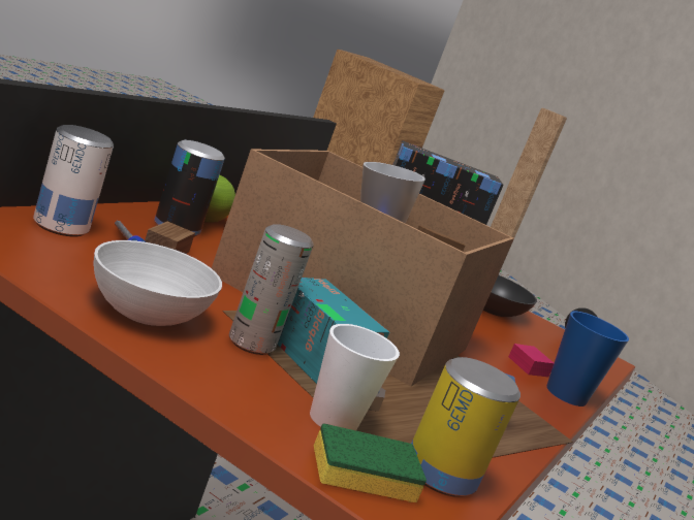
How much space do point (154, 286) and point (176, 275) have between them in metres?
0.026

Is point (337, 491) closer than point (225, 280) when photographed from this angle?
Yes

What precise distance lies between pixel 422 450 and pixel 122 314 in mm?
337

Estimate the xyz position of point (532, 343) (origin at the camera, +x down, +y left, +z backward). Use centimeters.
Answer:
(12.9, -28.7, -126.2)

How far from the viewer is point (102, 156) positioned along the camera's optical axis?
0.989m

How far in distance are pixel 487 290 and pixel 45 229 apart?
0.556 meters

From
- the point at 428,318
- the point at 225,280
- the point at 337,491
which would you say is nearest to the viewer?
the point at 337,491

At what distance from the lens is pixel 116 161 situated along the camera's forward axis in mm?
1149

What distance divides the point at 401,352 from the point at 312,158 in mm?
336

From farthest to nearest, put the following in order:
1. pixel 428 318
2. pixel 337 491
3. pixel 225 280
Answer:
pixel 225 280 → pixel 428 318 → pixel 337 491

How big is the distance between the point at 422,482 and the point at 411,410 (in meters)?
0.183

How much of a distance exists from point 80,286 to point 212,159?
29.7 cm

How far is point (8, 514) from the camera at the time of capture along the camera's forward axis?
1.306 m

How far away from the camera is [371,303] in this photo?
0.958 meters

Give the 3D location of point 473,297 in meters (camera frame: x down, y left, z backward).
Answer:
(0.047, -0.158, -1.023)

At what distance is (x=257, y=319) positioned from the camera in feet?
2.849

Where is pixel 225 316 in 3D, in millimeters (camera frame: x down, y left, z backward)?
(65, 139, -954)

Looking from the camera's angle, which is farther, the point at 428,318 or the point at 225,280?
the point at 225,280

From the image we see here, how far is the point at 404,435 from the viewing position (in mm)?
829

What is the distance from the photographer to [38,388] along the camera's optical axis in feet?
4.037

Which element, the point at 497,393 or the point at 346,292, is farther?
the point at 346,292

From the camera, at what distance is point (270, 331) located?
876mm

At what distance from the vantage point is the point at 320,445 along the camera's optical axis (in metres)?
0.726
